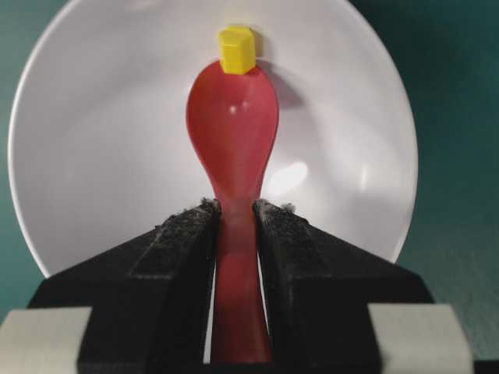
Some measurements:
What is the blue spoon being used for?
The spoon is red, not blue.

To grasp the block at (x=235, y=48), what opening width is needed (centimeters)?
1.3 centimeters

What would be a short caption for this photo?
Gripper holding a red spoon over a white dish

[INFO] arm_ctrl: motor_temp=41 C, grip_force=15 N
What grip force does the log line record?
15 N

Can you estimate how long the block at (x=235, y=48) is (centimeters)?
1.9 centimeters

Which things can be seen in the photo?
A small yellow block, a red spoon, a round white dish, black gripper fingers and a dark green surface

